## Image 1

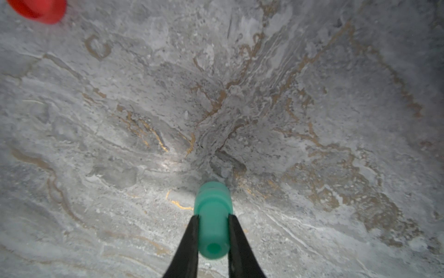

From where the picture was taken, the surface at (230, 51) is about 9.1 centimetres away.
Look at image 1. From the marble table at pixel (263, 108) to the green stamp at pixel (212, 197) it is 6.1 centimetres.
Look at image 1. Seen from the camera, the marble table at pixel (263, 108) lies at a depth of 9.9 centimetres.
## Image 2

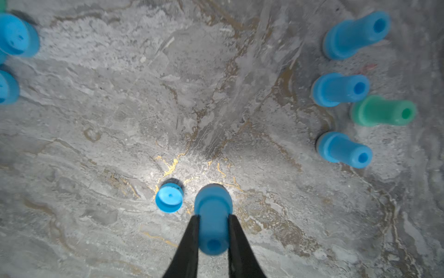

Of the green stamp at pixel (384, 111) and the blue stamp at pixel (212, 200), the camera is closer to the blue stamp.
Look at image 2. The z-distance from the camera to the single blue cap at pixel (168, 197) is 15.3 centimetres.
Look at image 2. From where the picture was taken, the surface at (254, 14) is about 13.0 centimetres away.
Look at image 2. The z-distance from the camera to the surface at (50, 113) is 13.5 centimetres.
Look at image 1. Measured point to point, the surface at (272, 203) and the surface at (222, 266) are 6.9 centimetres apart.
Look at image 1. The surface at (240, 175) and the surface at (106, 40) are 11.3 centimetres apart.
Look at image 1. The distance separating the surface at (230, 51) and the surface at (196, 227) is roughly 9.3 centimetres.
